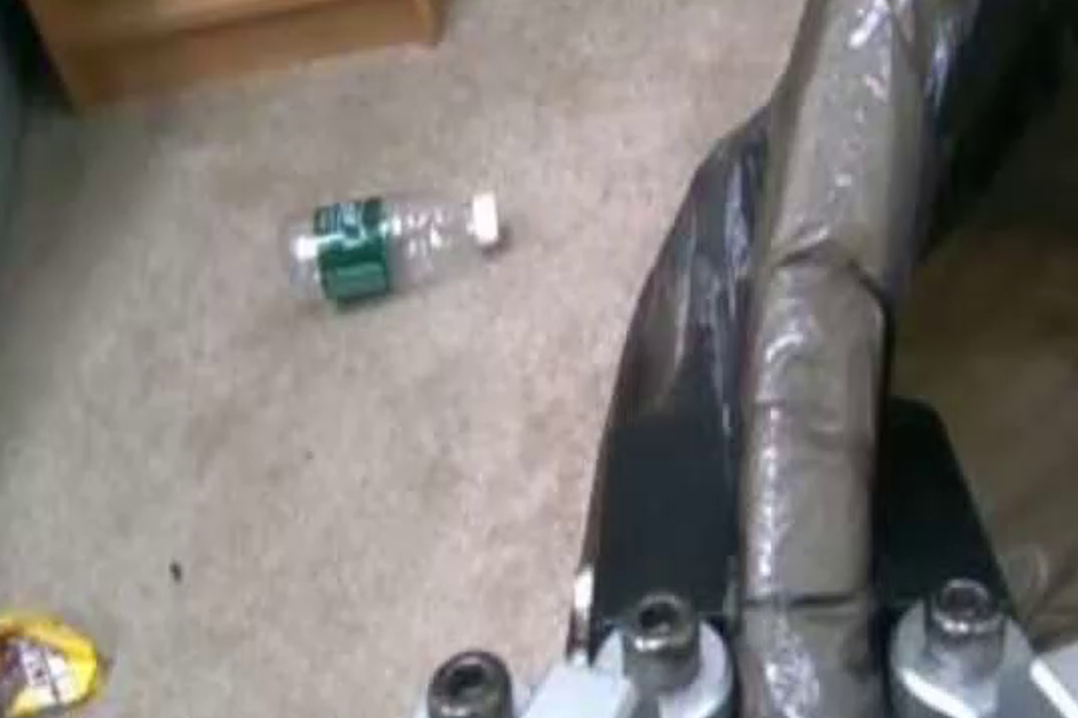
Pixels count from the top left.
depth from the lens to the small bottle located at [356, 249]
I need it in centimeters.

Maybe 83.1 centimeters.

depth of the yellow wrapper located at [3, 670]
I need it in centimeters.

Maybe 63.5 centimeters.

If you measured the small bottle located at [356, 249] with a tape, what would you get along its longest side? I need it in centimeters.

around 18.1 centimeters

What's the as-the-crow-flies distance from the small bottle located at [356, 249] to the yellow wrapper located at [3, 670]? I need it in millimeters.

Close to 342 millimeters.

